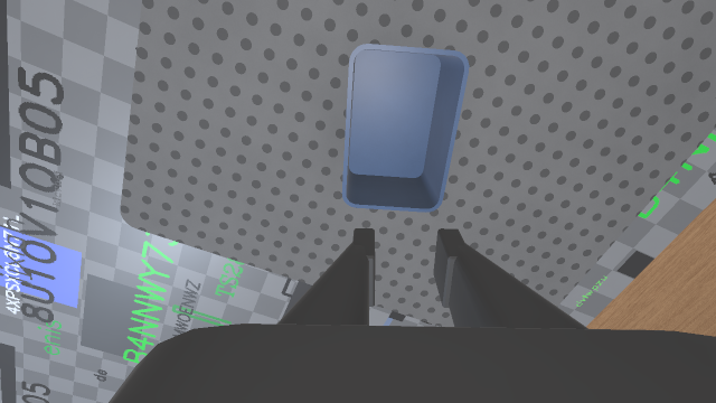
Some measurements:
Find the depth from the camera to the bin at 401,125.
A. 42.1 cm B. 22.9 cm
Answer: B
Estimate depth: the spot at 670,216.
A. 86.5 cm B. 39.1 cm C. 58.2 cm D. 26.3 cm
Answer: D
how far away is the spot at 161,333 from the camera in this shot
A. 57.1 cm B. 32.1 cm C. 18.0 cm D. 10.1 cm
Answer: B
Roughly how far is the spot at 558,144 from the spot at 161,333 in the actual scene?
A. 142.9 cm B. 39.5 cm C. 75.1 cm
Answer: B
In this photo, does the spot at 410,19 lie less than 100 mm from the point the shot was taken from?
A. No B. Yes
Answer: A
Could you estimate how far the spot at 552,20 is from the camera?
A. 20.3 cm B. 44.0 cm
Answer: A
